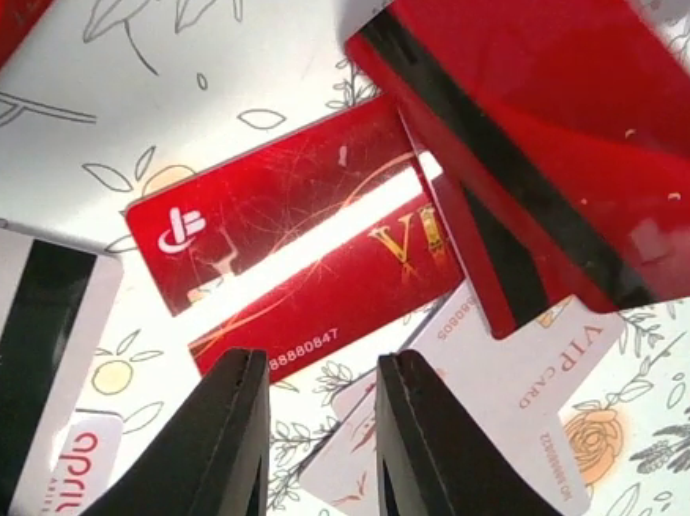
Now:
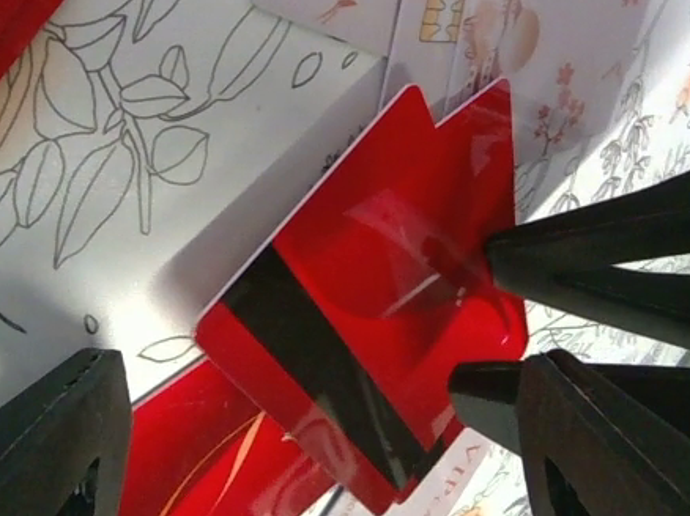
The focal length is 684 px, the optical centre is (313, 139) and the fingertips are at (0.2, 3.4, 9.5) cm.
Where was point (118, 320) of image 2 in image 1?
[222, 82]
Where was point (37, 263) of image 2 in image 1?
[164, 26]
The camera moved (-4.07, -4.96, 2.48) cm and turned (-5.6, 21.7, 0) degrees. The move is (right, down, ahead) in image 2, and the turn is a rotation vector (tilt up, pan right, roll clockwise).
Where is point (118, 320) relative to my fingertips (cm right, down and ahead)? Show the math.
Same point in image 1: (222, 82)
Lens distortion: small
Without the rotation = (222, 82) rotated by (5.6, -21.7, 0) degrees = (-74, 0)
Shift in y = 0 - 320 = -320 px
Pixels from centre = 0 - 139 = -139 px
Depth = (focal length * move down - pixels from centre * move ahead) / shift = (684 * (-4.96) - (-139) * 2.48) / (-320) = (-3392.64 - (-344.72)) / (-320) = -3047.92 / (-320) = 9.5 cm
Right of the camera = (x - centre x) * depth / focal length = (118 - 313) * 9.5 / 684 = -2.7 cm
Down from the camera = (y - centre y) * depth / focal length = (320 - 139) * 9.5 / 684 = 2.5 cm
From the fingertips = (right, down, depth) - fingertips = (-2.7, 2.5, 9.5) - (0.2, 3.4, 9.5) = (-2.9, -0.9, 0.0) cm
Between the fingers? maybe
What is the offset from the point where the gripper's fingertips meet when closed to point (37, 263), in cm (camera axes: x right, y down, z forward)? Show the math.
Same point in image 1: (164, 26)
Lens distortion: small
Without the rotation = (164, 26) rotated by (5.6, -21.7, 0) degrees = (-156, -72)
Shift in y = -72 - 263 = -335 px
Pixels from centre = -72 - 139 = -211 px
Depth = (focal length * move down - pixels from centre * move ahead) / shift = (684 * (-4.96) - (-211) * 2.48) / (-335) = (-3392.64 - (-523.28)) / (-335) = -2869.36 / (-335) = 8.6 cm
Right of the camera = (x - centre x) * depth / focal length = (37 - 313) * 8.6 / 684 = -3.5 cm
Down from the camera = (y - centre y) * depth / focal length = (263 - 139) * 8.6 / 684 = 1.6 cm
From the fingertips = (right, down, depth) - fingertips = (-3.5, 1.6, 8.6) - (0.2, 3.4, 9.5) = (-3.7, -1.8, -0.9) cm
Between the fingers? no
